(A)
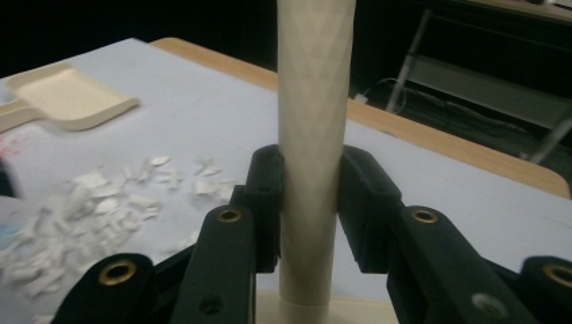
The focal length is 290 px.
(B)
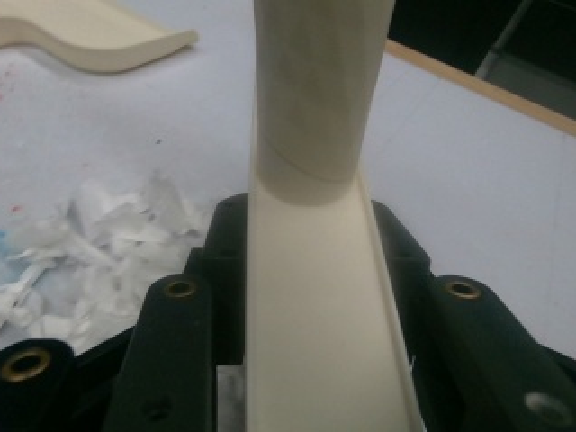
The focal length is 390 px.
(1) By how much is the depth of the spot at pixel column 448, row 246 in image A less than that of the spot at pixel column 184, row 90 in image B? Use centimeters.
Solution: 21.1 cm.
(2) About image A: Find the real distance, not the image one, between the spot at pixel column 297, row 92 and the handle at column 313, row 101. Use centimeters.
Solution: 0.5 cm.
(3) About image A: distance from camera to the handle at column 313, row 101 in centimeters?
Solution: 8.4 cm.
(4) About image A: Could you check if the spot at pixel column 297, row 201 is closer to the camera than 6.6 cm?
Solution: No.
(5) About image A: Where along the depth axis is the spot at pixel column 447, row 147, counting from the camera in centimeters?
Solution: 44.5 cm.
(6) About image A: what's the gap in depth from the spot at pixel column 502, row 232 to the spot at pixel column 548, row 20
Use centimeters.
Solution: 56.8 cm.
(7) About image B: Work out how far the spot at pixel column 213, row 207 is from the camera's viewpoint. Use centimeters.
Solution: 20.0 cm.
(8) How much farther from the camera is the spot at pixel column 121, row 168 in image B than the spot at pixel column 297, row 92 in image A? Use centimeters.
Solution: 12.2 cm.
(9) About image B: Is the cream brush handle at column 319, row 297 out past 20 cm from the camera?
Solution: No.
